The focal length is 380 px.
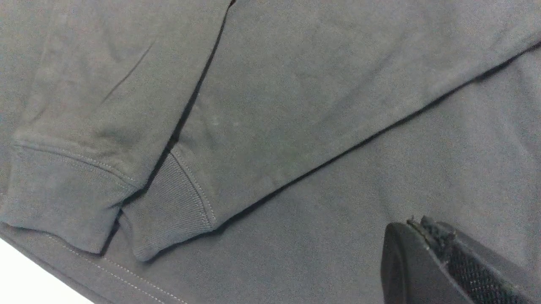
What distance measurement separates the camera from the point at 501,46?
261mm

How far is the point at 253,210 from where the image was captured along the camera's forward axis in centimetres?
25.7

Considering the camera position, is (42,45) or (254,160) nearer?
(254,160)

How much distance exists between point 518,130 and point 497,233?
0.228ft

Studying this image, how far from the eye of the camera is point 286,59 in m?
0.275

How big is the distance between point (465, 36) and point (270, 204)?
17.8 cm

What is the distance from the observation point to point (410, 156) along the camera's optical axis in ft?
0.834

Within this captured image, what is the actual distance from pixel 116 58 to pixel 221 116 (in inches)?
3.67

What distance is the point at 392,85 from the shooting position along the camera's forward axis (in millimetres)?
263

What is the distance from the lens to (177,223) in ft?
0.825

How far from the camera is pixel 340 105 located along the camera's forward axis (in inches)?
10.38

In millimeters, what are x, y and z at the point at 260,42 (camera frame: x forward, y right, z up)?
(280, -8, 84)

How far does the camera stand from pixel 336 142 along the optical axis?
258 millimetres

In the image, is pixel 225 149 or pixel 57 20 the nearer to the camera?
pixel 225 149

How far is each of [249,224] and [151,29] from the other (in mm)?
164

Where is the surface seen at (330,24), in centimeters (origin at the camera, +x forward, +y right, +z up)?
(27.8, 4.3, 9.6)

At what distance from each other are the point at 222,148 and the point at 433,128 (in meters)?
0.143

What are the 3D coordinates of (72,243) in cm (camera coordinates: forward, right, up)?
(26.2, -13.6, -5.9)

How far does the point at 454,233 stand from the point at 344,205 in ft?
0.227

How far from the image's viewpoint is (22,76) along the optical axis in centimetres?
29.1
